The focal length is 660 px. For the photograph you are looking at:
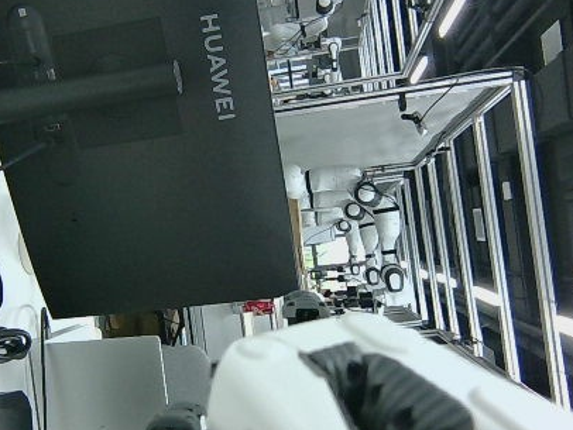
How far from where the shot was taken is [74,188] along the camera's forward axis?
0.722 metres

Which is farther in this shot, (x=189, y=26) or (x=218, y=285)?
(x=218, y=285)

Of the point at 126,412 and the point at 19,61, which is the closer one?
the point at 19,61

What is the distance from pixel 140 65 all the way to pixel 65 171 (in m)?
0.154

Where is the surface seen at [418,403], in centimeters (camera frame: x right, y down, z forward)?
(1.8, 2.6, 9.1)

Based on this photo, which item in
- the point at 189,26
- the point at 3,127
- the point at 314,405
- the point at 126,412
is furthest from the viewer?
the point at 126,412

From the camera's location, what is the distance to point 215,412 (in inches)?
3.91

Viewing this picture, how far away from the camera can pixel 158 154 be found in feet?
2.282

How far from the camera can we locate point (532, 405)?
0.291 feet

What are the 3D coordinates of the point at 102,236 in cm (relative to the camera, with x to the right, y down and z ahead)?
(-21.0, 2.4, 73.5)

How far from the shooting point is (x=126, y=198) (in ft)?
2.348

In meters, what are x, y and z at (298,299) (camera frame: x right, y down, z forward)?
(0.004, 0.027, 0.209)

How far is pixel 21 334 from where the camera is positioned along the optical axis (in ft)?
2.314

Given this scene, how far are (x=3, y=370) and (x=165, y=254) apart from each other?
0.265 metres

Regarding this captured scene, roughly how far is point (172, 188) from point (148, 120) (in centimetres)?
7.6

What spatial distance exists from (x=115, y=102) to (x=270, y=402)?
1.913 feet

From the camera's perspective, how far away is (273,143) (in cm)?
68.3

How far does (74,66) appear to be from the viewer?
27.04 inches

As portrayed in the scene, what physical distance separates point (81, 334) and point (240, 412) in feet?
3.472

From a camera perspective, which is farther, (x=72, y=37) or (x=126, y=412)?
(x=126, y=412)

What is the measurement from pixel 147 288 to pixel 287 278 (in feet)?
0.539

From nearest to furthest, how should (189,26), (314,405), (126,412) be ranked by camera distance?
(314,405) → (189,26) → (126,412)

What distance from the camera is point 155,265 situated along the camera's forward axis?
2.414ft
